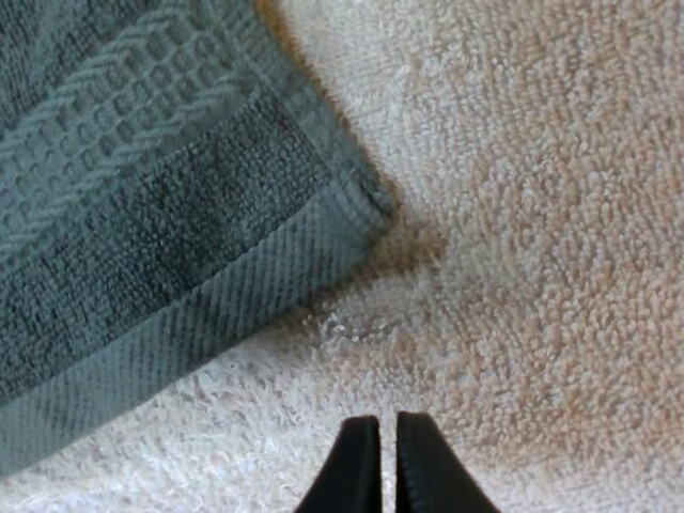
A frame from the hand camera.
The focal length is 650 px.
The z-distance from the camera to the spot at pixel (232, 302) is 0.170 meters.
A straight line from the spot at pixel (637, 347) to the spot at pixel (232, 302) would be 0.102 meters long.
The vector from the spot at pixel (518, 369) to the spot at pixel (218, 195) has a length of 0.088 meters.
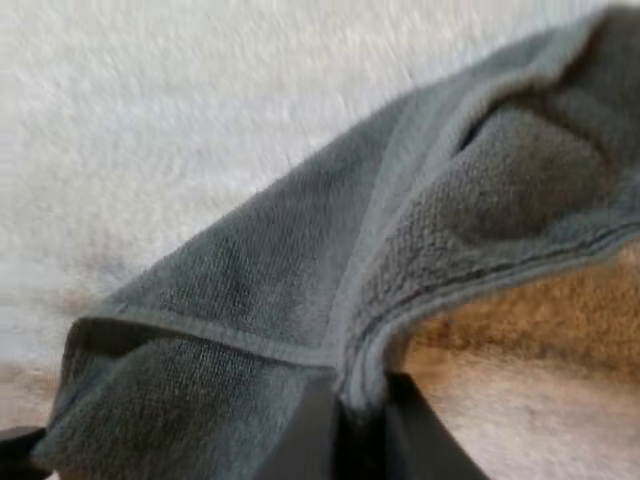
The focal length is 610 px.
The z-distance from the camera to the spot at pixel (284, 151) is 0.315 meters.
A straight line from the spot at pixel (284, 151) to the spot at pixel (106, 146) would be 0.111 meters long.
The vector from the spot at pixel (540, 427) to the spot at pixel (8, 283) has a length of 0.314 meters.
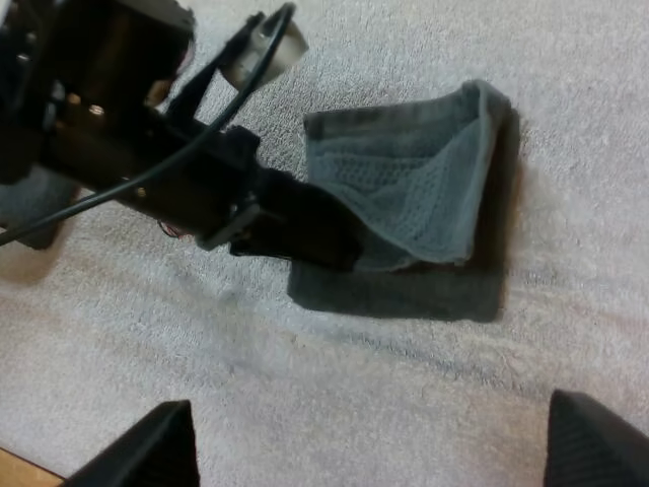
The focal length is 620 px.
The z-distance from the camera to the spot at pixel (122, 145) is 0.290 meters.
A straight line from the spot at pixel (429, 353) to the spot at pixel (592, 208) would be 0.134 meters long.
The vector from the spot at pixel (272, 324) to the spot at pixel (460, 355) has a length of 0.135 meters.
